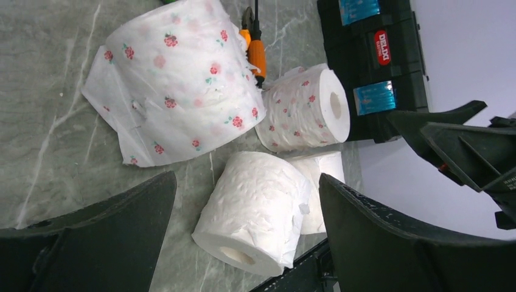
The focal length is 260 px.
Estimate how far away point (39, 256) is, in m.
0.057
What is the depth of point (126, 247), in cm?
9.4
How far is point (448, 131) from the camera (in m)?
0.255
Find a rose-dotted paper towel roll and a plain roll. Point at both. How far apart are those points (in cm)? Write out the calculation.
Rose-dotted paper towel roll: at (171, 90), depth: about 20.5 cm
Plain roll: at (247, 228), depth: about 24.1 cm
Offset across the image: about 13.2 cm
Depth offset = 24.1 - 20.5 = 3.6 cm
Distance = sqrt(offset across the image^2 + depth offset^2) = sqrt(13.2^2 + 3.6^2) = 13.7 cm
